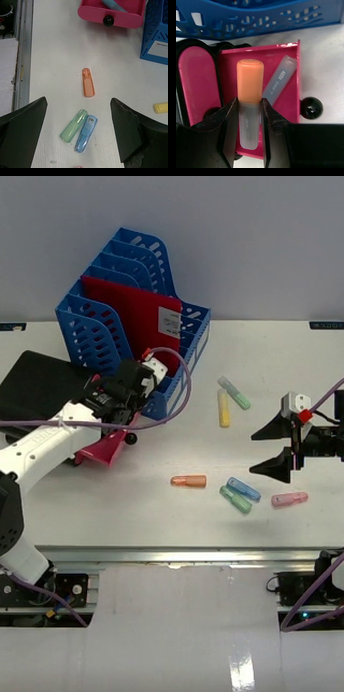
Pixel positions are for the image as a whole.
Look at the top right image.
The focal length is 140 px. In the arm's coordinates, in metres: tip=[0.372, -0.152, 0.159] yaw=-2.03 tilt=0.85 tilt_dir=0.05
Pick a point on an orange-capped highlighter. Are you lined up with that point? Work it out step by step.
Orange-capped highlighter: pixel (249, 80)
Spot straight below the gripper: (250, 100)
Offset right in the image ≈ 0.012 m
Offset up in the image ≈ 0.025 m
Image right, in the arm's axes = (cos(yaw), sin(yaw)) = (cos(-2.03), sin(-2.03)) = (-0.443, -0.896)
Image up, in the arm's axes = (-sin(yaw), cos(yaw)) = (0.896, -0.443)
Move = offset right × image right + offset up × image up = 0.012 × (-0.443, -0.896) + 0.025 × (0.896, -0.443) = (0.017, -0.022) m
Target = tip + move = (0.372, -0.152) + (0.017, -0.022) = (0.389, -0.174) m
Length of the move = √(0.017² + (-0.022)²) = 0.028 m
Lined up (within 0.02 m)? 0.028 ≥ 0.02, so no
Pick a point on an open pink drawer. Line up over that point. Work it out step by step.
Open pink drawer: pixel (282, 101)
Spot straight below the gripper: (250, 100)
Offset right in the image ≈ 0.008 m
Offset up in the image ≈ -0.022 m
Image right, in the arm's axes = (cos(yaw), sin(yaw)) = (cos(-2.03), sin(-2.03)) = (-0.443, -0.896)
Image up, in the arm's axes = (-sin(yaw), cos(yaw)) = (0.896, -0.443)
Move = offset right × image right + offset up × image up = 0.008 × (-0.443, -0.896) + (-0.022) × (0.896, -0.443) = (-0.023, 0.003) m
Target = tip + move = (0.372, -0.152) + (-0.023, 0.003) = (0.349, -0.149) m
Length of the move = √((-0.023)² + 0.003²) = 0.023 m
Lined up before moving (within 0.02 m)? 0.023 ≥ 0.02, so no
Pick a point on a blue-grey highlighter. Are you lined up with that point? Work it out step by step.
Blue-grey highlighter: pixel (280, 80)
Spot straight below the gripper: (250, 100)
Offset right in the image ≈ 0.013 m
Offset up in the image ≈ 0.015 m
Image right, in the arm's axes = (cos(yaw), sin(yaw)) = (cos(-2.03), sin(-2.03)) = (-0.443, -0.896)
Image up, in the arm's axes = (-sin(yaw), cos(yaw)) = (0.896, -0.443)
Move = offset right × image right + offset up × image up = 0.013 × (-0.443, -0.896) + 0.015 × (0.896, -0.443) = (0.008, -0.018) m
Target = tip + move = (0.372, -0.152) + (0.008, -0.018) = (0.380, -0.170) m
Length of the move = √(0.008² + (-0.018)²) = 0.01970 m
Lined up (within 0.02 m)? 0.01970 < 0.02, so yes
